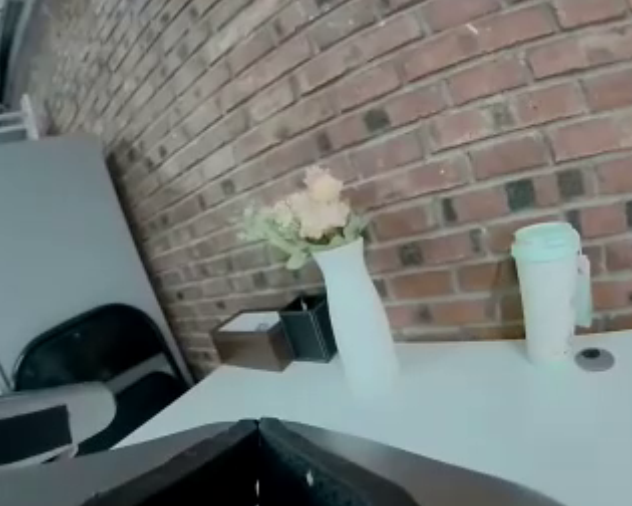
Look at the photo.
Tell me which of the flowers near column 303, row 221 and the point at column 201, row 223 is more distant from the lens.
point at column 201, row 223
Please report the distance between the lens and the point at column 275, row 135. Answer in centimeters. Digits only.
57.9
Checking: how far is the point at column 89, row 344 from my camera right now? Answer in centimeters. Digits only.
61.8
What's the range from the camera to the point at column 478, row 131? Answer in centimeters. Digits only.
42.9
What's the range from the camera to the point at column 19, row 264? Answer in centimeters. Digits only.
52.2
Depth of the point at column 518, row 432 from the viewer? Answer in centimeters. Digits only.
30.0
